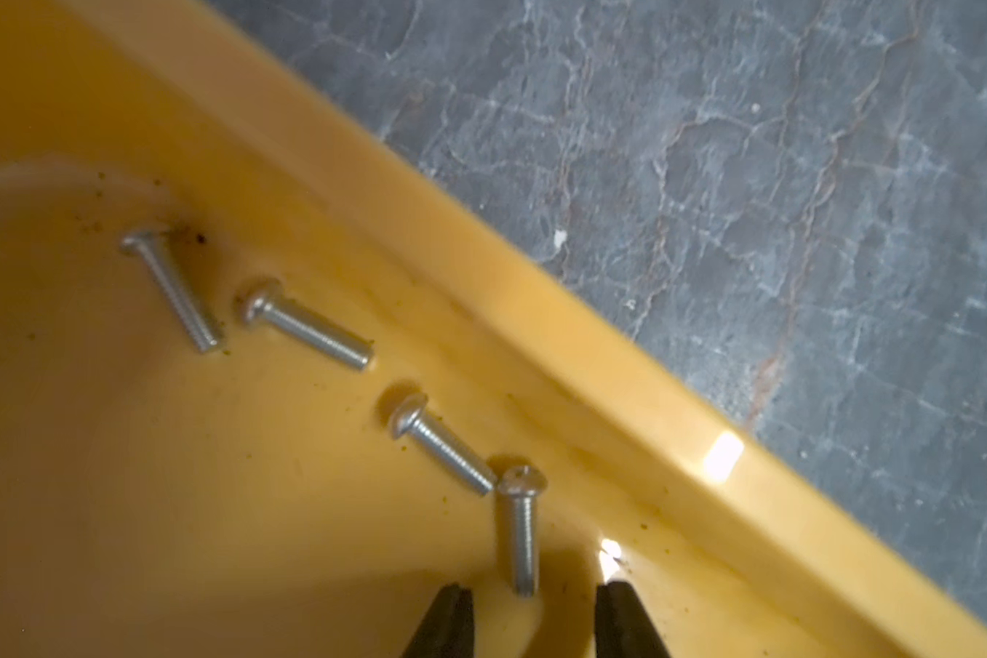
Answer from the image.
Up or down in the image to point at the screw at pixel (410, 420)? Answer in a sentence. Answer: Go up to aim at the screw at pixel (410, 420).
For this image, determine the depth of the screw at pixel (410, 420). Report lengths in m. Tell me briefly. Answer: Somewhere near 0.095 m.
Operator check: the screw at pixel (410, 420) left or right of TCP? Answer in a sentence. Answer: The answer is left.
